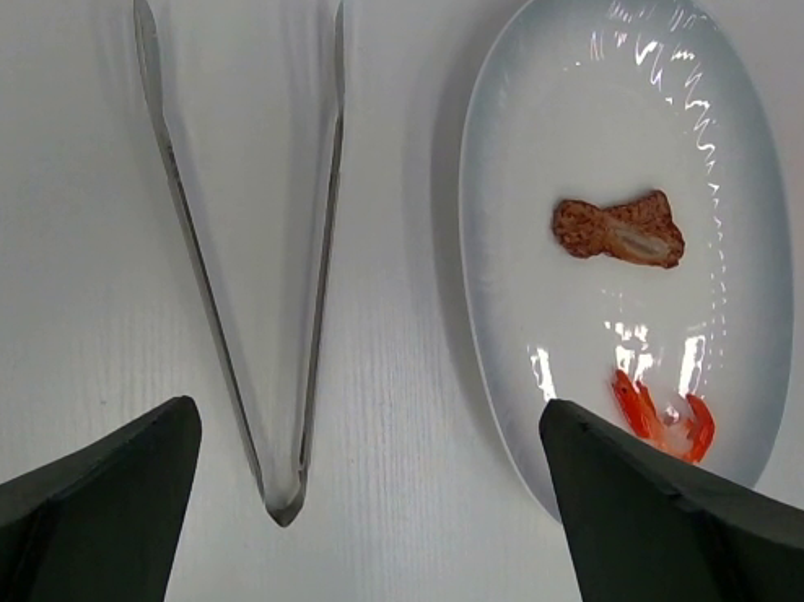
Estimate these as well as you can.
How far left/right must the TCP travel to sit in line with the shrimp near x=658, y=422, in centimeters?
Answer: 16.3 cm to the right.
does the gripper's pointing line pass within 5 cm of the plate near x=503, y=117
Answer yes or no.
Answer: No.
Is the shrimp near x=658, y=422 still farther away than 5.7 cm along the line the tool tip is pointing? Answer yes or no.
Answer: Yes.
Determine if the end effector, advanced 10 cm along its pointing direction, would still be short of the plate near x=503, y=117. Answer yes or no.
Answer: Yes.
